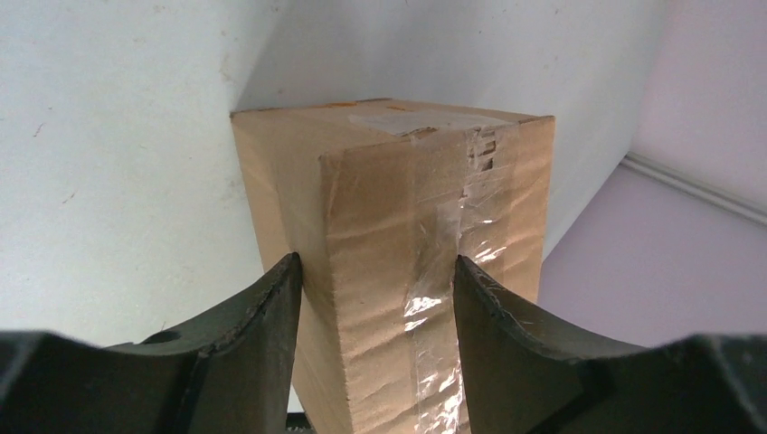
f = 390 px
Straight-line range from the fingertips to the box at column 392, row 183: 4.6 cm.
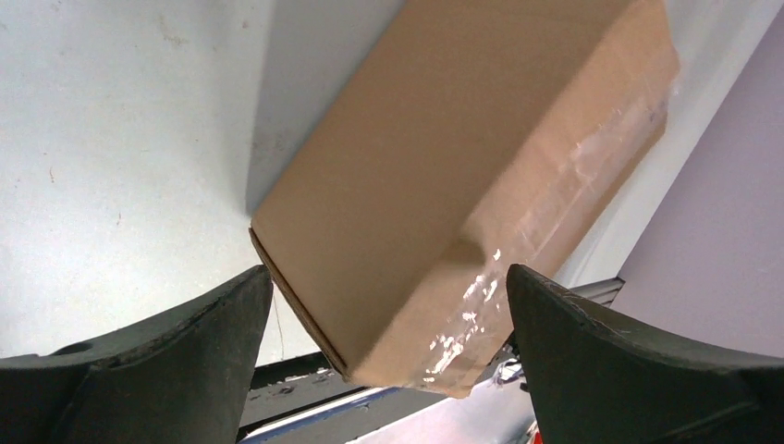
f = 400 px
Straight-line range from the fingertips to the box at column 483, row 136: 6.1 cm.
